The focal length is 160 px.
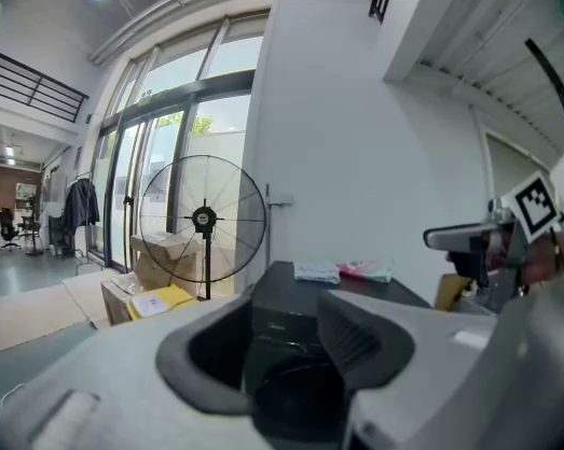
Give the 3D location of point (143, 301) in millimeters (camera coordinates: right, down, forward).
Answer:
(-807, 471, 746)

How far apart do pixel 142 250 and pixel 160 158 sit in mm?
1284

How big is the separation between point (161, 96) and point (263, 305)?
2.913 meters

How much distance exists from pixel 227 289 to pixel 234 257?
0.693 metres

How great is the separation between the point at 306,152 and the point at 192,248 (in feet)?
4.111

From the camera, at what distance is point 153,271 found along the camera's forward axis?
1140 mm

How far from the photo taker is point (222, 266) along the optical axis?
1.175 meters

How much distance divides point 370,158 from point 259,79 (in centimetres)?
123.5

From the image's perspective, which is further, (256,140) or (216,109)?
(216,109)

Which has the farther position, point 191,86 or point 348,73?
point 191,86

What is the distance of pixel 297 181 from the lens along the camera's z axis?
1.190 metres

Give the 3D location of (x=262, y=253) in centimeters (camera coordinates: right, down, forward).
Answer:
(-14.7, 21.9, 122.7)

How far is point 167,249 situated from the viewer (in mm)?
1104

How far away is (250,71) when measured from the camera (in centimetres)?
144.3

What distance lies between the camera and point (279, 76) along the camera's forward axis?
3.811 feet

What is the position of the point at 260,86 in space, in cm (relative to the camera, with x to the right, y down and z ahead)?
(-19.3, -125.2, 117.5)

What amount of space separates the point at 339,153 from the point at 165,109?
2.439 metres

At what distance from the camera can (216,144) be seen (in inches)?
64.84

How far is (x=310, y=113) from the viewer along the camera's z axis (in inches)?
45.33

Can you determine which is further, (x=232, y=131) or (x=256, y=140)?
(x=232, y=131)

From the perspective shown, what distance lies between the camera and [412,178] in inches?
42.41
